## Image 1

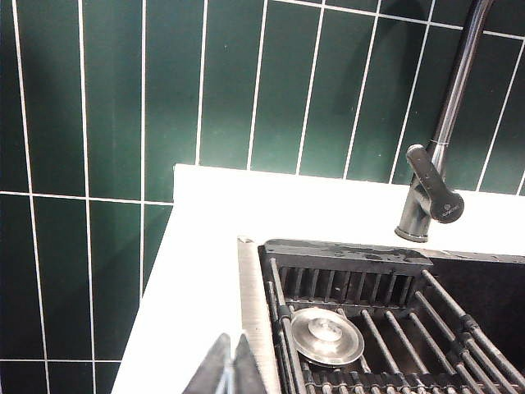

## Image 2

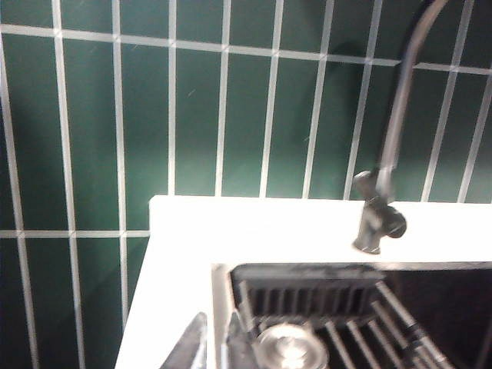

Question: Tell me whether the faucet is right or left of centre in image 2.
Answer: right

